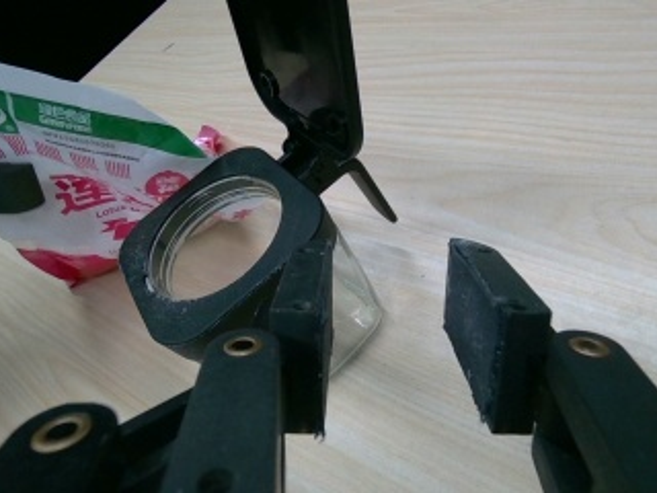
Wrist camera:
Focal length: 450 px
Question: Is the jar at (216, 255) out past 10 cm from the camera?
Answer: Yes.

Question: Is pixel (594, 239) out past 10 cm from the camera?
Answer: Yes.

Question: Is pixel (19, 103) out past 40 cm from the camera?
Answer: No.

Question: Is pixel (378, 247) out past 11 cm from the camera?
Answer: Yes.

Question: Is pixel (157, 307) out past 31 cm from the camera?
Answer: No.

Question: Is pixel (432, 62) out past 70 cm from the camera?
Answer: No.

